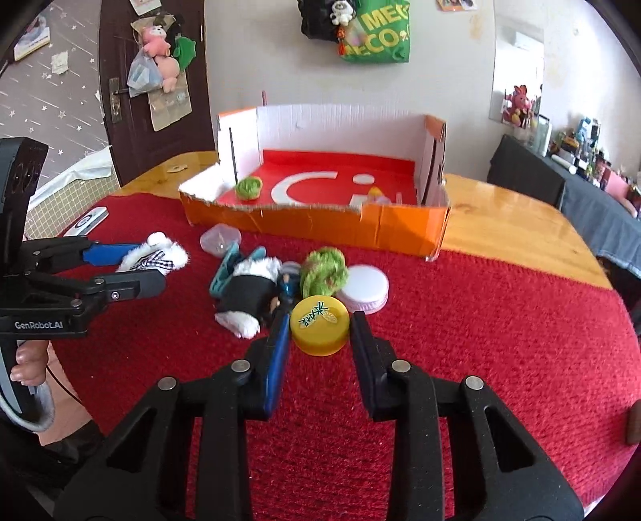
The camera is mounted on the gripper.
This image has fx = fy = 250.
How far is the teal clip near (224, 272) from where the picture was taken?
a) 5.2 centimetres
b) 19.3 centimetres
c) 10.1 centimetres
b

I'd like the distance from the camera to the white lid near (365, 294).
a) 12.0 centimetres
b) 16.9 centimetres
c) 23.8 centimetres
b

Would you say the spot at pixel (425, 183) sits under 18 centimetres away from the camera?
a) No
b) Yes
a

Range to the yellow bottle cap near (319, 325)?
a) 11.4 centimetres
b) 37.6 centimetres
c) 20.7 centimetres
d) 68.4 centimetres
a

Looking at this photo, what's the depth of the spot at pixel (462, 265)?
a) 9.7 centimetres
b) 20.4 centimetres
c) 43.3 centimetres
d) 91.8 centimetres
b

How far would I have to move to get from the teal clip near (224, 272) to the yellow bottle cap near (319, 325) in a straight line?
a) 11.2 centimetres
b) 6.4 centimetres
a

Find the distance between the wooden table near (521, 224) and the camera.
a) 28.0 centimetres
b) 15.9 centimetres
a

